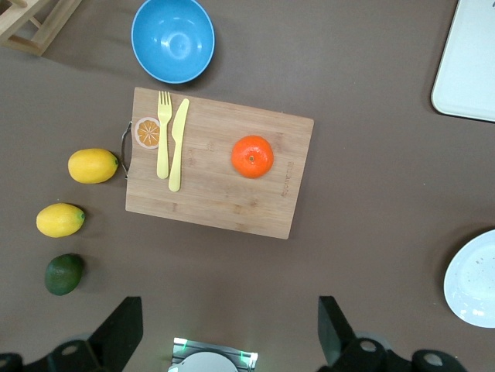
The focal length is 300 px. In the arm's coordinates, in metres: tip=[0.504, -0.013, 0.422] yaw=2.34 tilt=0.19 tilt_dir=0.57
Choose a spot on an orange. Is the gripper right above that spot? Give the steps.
Orange: pixel (251, 156)
Where the gripper would land: (251, 167)
Gap right in the picture ≈ 0.000 m
Gap up in the picture ≈ 0.018 m
Picture right, in the arm's axes = (cos(yaw), sin(yaw)) = (cos(2.34), sin(2.34)) = (-0.696, 0.718)
Picture up, in the arm's axes = (-sin(yaw), cos(yaw)) = (-0.718, -0.696)
Move = gap right × picture right + gap up × picture up = 0.000 × (-0.696, 0.718) + 0.018 × (-0.718, -0.696) = (-0.013, -0.013) m
Goal = tip + move = (0.504, -0.013) + (-0.013, -0.013) = (0.491, -0.026) m
Length of the move = √((-0.013)² + (-0.013)²) = 0.018 m
Lined up (within 0.02 m)? 0.018 < 0.02, so yes
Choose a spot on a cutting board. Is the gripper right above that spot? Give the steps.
Cutting board: pixel (215, 197)
Where the gripper would land: (251, 167)
Gap right in the picture ≈ -0.073 m
Gap up in the picture ≈ -0.068 m
Picture right, in the arm's axes = (cos(yaw), sin(yaw)) = (cos(2.34), sin(2.34)) = (-0.696, 0.718)
Picture up, in the arm's axes = (-sin(yaw), cos(yaw)) = (-0.718, -0.696)
Move = gap right × picture right + gap up × picture up = -0.073 × (-0.696, 0.718) + (-0.068) × (-0.718, -0.696) = (0.100, -0.005) m
Goal = tip + move = (0.504, -0.013) + (0.100, -0.005) = (0.604, -0.018) m
Length of the move = √(0.100² + (-0.005)²) = 0.100 m
Lined up (within 0.02 m)? 0.100 ≥ 0.02, so no
